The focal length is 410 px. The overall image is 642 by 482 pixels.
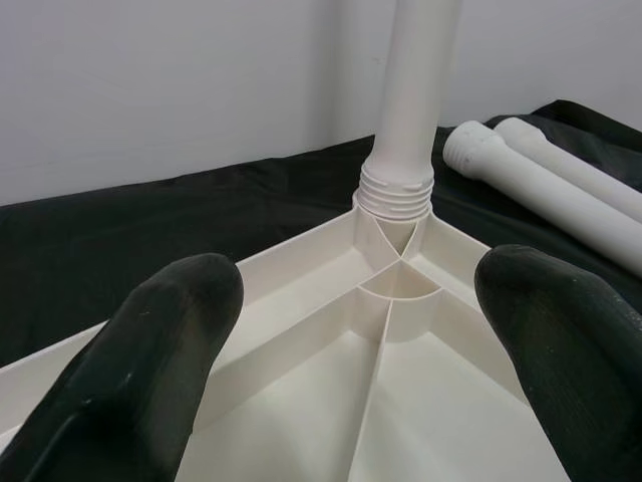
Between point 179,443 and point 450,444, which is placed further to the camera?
point 450,444

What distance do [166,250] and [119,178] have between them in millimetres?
116

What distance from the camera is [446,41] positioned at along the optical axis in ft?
0.757

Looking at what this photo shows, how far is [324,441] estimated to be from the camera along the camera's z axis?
18.6 cm

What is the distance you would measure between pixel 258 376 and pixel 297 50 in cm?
30.9

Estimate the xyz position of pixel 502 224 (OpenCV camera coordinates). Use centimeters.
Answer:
(16.6, -1.4, 37.2)

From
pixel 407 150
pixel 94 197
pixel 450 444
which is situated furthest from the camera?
pixel 94 197

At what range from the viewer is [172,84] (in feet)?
1.127

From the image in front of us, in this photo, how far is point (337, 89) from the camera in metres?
0.433

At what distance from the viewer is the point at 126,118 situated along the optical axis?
34.0cm

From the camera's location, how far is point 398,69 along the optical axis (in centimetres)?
24.4

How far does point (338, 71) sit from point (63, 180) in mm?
276

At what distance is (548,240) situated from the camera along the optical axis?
0.359 meters

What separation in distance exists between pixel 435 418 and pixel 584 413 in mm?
143

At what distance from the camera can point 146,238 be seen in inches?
11.83

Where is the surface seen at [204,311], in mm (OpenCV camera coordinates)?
(-22, 14, 78)

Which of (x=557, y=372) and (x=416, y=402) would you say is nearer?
(x=557, y=372)

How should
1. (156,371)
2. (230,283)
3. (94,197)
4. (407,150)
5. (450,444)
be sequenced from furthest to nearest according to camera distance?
(94,197) > (407,150) > (450,444) > (230,283) > (156,371)

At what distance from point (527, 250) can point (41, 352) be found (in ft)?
0.615

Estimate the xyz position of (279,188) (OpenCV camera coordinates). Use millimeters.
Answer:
(-39, -49, 382)

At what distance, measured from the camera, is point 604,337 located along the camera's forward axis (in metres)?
0.063

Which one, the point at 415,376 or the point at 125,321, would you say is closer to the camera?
the point at 125,321

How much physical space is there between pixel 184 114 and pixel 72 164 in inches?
3.93
